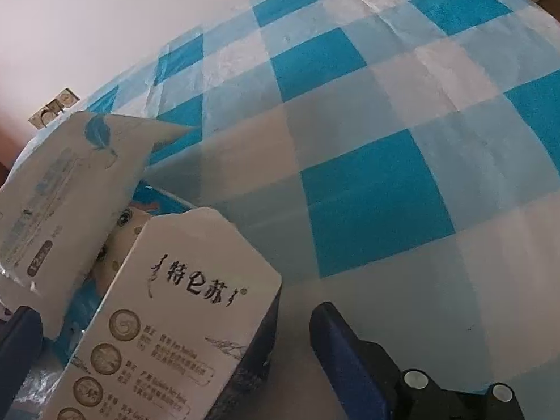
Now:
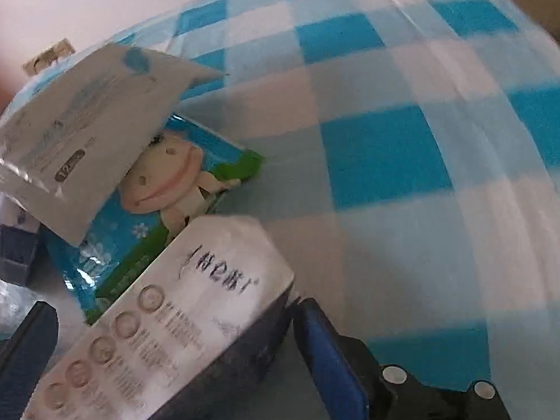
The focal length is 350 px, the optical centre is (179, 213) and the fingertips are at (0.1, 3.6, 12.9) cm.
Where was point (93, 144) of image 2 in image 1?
[60, 233]
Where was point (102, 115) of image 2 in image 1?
[66, 200]
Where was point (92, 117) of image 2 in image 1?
[57, 203]
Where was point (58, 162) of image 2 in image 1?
[29, 255]
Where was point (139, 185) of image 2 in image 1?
[111, 269]
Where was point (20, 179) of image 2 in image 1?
out of view
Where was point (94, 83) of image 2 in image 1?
[58, 164]
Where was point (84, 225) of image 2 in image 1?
[58, 318]
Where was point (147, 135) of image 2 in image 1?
[112, 215]
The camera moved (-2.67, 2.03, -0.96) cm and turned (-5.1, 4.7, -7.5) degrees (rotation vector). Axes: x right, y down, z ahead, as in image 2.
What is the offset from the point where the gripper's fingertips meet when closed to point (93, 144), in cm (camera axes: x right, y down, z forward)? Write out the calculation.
Same point in image 1: (60, 233)
Lens distortion: small
With the camera's turn undone = (60, 233) rotated by (5.1, -4.7, 7.5) degrees = (27, 184)
Disparity in x = 27 - 93 = -66 px
Pixels from centre = 27 - 179 = -152 px
Depth = (focal length · move right - pixels from centre · move ahead) / disparity = (350 · (-2.67) - (-152) · (-0.96)) / (-66) = (-934.5 - 145.92) / (-66) = -1080.42 / (-66) = 16.4 cm
Right of the camera ≈ -4.2 cm
Down from the camera ≈ -3.3 cm
Offset = (right, down, depth) - fingertips = (-4.2, -3.3, 16.4) - (0.1, 3.6, 12.9) = (-4.3, -6.9, 3.5) cm
If I closed now, would that point be between the fingertips? no
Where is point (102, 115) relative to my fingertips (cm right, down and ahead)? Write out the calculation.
Same point in image 1: (66, 200)
Lens distortion: small
With the camera's turn undone = (66, 200) rotated by (5.1, -4.7, 7.5) degrees = (37, 151)
Disparity in x = 37 - 102 = -65 px
Pixels from centre = 37 - 179 = -142 px
Depth = (focal length · move right - pixels from centre · move ahead) / disparity = (350 · (-2.67) - (-142) · (-0.96)) / (-65) = (-934.5 - 136.32) / (-65) = -1070.82 / (-65) = 16.5 cm
Right of the camera ≈ -3.8 cm
Down from the camera ≈ -4.8 cm
Offset = (right, down, depth) - fingertips = (-3.8, -4.8, 16.5) - (0.1, 3.6, 12.9) = (-3.9, -8.4, 3.6) cm
If I closed now, would that point be between the fingertips? no
